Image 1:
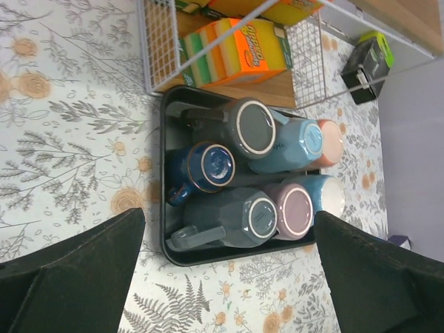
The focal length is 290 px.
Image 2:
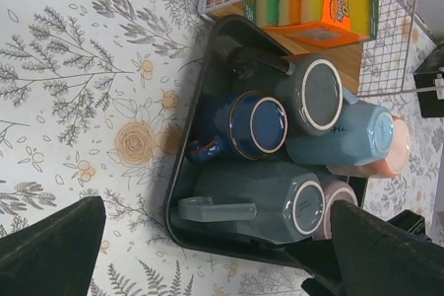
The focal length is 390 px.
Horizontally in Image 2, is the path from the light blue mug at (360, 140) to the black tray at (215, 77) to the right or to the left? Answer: Left.
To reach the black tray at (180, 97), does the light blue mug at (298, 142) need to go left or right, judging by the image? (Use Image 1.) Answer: Left.
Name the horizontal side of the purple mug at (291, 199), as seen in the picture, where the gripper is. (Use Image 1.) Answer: Left.
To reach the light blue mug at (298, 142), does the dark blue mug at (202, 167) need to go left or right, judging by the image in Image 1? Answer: Right.
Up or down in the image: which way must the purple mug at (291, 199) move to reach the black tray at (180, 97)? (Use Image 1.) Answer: Up.
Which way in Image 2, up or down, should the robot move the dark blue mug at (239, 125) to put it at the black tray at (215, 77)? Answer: Up.
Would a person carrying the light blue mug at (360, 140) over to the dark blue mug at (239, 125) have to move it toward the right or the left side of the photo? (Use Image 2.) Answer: Left.
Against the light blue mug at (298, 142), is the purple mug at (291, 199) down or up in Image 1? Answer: Down.
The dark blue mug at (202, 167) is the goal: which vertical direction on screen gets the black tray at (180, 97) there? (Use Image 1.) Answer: Down.
